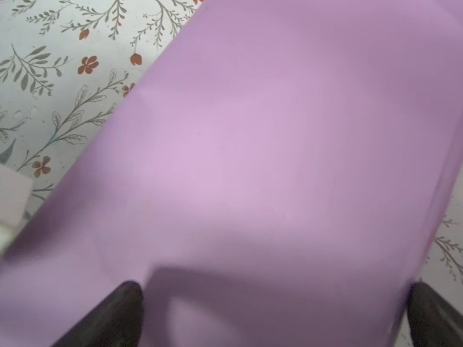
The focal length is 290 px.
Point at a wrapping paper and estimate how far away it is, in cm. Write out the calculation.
Position in the image: (257, 191)
Edges: (112, 116), (432, 238)
Apparent size = sqrt((432 - 112)**2 + (238 - 116)**2) = 342 px
Physical size ~ 12.7 cm
Distance from the camera = focal length * physical size / apparent size = 290 * 12.7 / 342 = 10.8 cm
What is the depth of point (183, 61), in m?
0.119
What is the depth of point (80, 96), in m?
0.221
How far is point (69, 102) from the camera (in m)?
0.220
